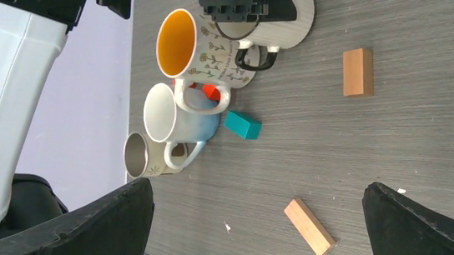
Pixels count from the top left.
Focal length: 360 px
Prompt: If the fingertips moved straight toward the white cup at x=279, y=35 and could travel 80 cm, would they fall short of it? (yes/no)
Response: No

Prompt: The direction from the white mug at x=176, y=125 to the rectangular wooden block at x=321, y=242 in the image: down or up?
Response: down

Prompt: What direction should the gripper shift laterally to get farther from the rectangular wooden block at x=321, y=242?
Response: left

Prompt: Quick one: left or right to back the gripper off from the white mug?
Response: right

